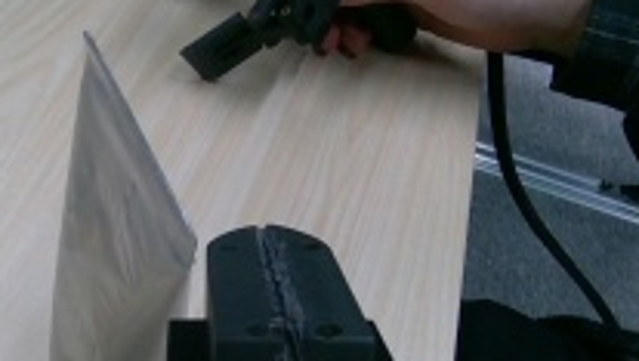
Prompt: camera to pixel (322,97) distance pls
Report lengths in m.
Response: 0.399 meters.

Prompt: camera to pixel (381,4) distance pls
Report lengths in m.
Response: 0.420 meters.

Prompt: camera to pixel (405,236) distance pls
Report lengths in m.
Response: 0.332 meters.

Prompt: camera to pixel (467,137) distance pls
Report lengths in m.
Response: 0.404 meters.

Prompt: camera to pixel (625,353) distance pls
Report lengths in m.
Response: 0.409 meters.

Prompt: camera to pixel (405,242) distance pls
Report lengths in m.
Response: 0.329 meters.

